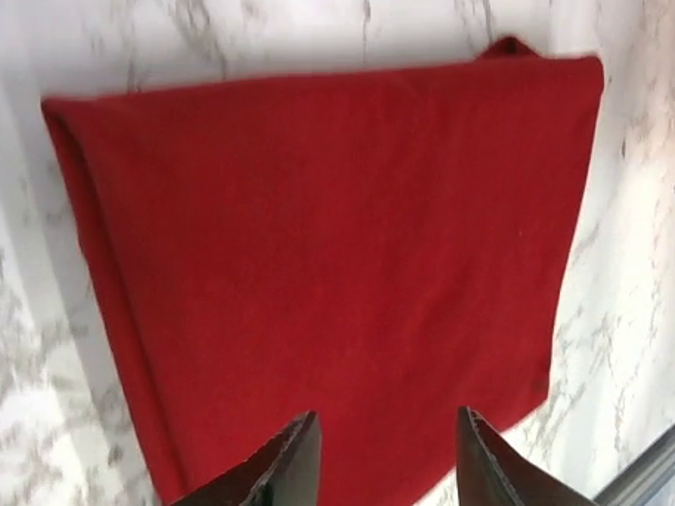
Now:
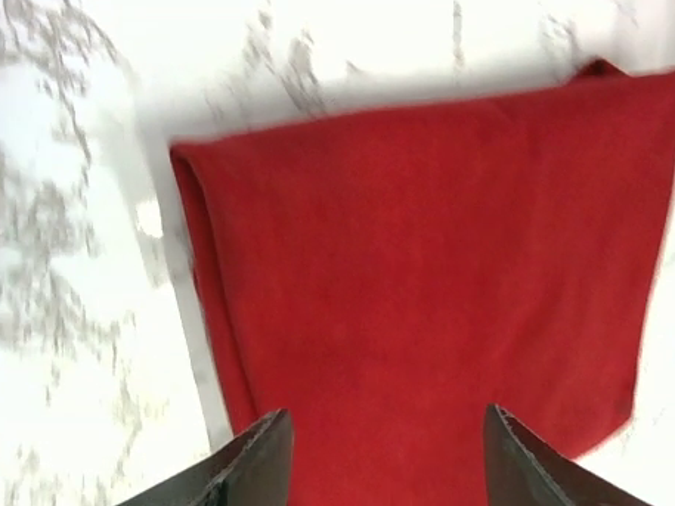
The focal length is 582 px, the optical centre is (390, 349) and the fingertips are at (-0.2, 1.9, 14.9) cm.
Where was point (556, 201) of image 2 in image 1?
[466, 175]
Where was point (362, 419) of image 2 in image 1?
[264, 388]
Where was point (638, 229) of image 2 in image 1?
[552, 213]
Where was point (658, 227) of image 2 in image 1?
[572, 212]
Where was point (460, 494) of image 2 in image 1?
[373, 472]
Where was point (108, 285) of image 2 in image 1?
out of view
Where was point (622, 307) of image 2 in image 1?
[536, 288]
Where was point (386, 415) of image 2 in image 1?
[293, 388]
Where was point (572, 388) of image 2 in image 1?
[485, 367]
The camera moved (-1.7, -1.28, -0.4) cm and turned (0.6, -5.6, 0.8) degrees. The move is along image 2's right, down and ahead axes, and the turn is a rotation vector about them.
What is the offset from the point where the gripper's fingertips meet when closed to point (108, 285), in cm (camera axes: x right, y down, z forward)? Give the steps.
Match in image 1: out of view, so can't triangulate
Depth ~ 17.6 cm
Right of the camera = (x - centre x) * depth / focal length = (108 - 390) * 17.6 / 582 = -8.5 cm
Down from the camera = (y - centre y) * depth / focal length = (285 - 349) * 17.6 / 582 = -1.9 cm
From the fingertips = (right, down, depth) - fingertips = (-8.5, -1.9, 17.6) - (-0.2, 1.9, 14.9) = (-8.3, -3.8, 2.7) cm
Would closing now pinch that exact spot? no
